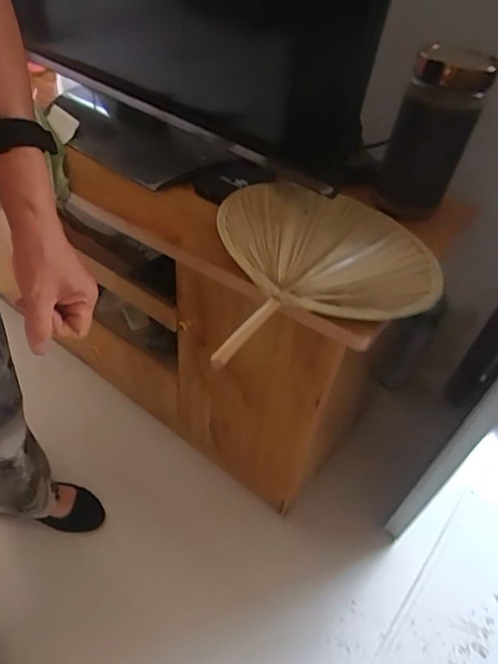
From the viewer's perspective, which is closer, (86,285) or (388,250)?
(86,285)

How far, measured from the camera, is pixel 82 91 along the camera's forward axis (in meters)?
1.05

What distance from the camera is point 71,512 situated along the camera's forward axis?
958mm

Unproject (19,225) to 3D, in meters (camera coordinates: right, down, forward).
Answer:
(-0.201, -0.093, 0.408)

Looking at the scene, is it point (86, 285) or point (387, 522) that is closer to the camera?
point (86, 285)

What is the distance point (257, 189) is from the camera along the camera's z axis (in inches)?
29.59

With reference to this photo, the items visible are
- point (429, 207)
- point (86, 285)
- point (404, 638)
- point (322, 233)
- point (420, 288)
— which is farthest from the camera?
point (404, 638)

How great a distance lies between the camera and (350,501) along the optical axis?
3.662 feet

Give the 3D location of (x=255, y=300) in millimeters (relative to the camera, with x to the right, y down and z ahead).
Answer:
(8, -40, 617)

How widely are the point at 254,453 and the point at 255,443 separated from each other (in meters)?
0.03

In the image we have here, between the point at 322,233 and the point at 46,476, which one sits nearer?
the point at 322,233

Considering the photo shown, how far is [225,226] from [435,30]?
1.466ft

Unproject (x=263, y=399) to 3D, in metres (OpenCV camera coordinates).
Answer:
(0.025, 0.115, 0.793)

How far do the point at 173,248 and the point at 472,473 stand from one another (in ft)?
4.15

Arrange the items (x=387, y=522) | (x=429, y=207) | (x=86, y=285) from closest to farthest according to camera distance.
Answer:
(x=86, y=285) < (x=429, y=207) < (x=387, y=522)

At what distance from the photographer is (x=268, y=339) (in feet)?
2.37

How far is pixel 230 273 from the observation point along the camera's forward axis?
623mm

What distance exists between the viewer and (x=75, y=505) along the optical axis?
96.9cm

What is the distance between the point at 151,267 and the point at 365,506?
72.7 centimetres

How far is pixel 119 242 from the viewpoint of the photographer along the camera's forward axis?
94.7 centimetres

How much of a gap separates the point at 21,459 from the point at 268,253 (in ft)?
1.72

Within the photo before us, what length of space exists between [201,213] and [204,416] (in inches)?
17.08

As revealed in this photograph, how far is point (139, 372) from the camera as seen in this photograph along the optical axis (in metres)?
1.03
